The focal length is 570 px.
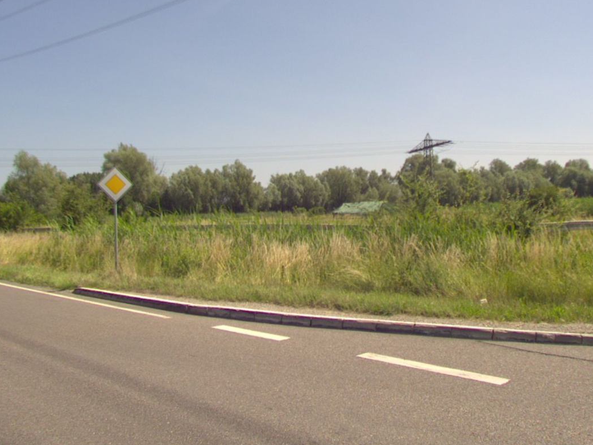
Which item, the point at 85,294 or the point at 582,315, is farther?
the point at 85,294

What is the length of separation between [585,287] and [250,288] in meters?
5.47

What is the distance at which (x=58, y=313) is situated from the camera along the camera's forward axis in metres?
9.98

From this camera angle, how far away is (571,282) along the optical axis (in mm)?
8445

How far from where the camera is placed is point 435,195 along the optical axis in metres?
20.1

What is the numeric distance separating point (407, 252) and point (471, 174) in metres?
9.18

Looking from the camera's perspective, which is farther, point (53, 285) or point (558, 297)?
point (53, 285)

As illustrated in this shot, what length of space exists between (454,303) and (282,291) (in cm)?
285

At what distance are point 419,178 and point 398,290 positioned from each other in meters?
10.3

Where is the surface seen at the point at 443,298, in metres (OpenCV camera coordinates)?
(2.41, 1.21, 9.31)

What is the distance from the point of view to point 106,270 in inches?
646

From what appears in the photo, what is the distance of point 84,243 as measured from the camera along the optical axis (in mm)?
19371

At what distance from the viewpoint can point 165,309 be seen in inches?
392

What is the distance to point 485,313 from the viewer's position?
796 cm

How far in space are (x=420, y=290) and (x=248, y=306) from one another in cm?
293

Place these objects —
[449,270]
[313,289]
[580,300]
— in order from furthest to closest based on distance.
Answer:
[313,289]
[449,270]
[580,300]

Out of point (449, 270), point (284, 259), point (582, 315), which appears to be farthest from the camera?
point (284, 259)

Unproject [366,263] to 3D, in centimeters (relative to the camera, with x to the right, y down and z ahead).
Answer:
(141, 80, 1140)

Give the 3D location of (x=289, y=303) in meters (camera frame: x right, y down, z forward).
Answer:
(-0.11, 1.28, 9.26)

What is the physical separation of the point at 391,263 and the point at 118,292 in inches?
218

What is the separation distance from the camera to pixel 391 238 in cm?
1303

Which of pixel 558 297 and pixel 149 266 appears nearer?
pixel 558 297

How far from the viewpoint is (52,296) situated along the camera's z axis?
40.7ft
